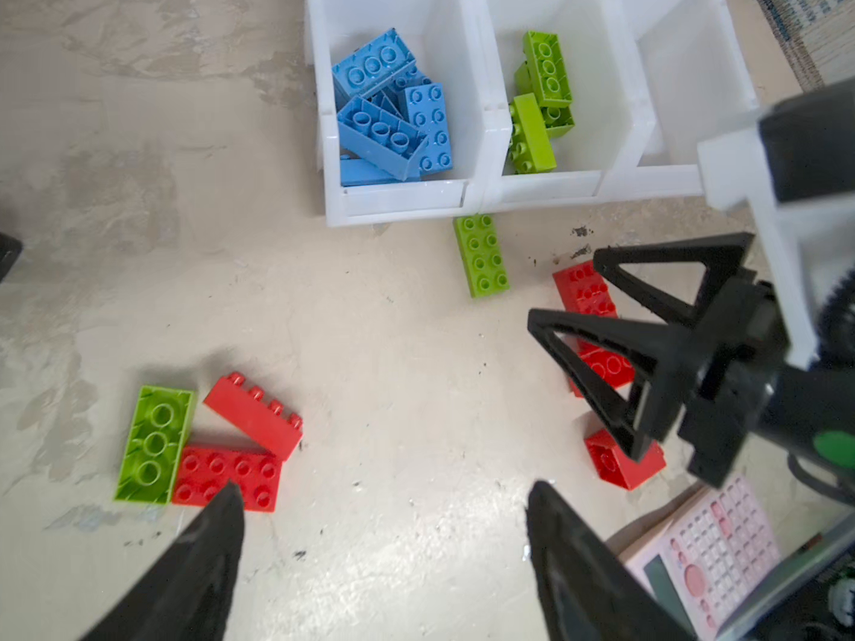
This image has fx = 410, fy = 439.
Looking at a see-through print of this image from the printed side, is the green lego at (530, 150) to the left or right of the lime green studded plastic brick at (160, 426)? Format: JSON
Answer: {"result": "right"}
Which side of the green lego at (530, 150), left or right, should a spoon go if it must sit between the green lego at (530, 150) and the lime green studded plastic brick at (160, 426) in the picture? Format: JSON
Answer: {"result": "left"}
